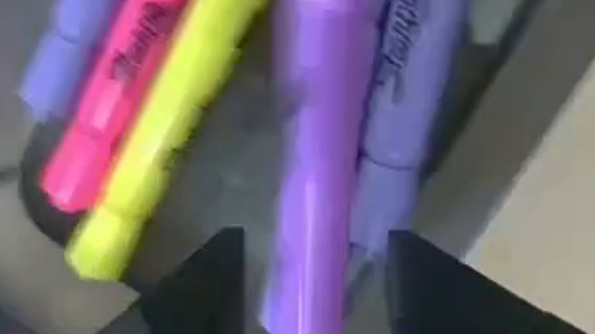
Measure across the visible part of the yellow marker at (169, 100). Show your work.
True size ~ 1.5 cm
Endpoints: (151, 91), (199, 115)
Apparent size = sqrt((199 - 151)**2 + (115 - 91)**2) = 54 px
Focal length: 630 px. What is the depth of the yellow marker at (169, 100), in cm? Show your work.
Distance = focal length * true size / apparent size = 630 * 1.5 / 54 = 17.5 cm
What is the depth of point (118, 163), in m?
0.183
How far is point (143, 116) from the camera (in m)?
0.178
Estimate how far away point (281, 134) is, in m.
0.189
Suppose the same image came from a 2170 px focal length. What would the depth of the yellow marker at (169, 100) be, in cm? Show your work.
Distance = focal length * true size / apparent size = 2170 * 1.5 / 54 = 60.3 cm
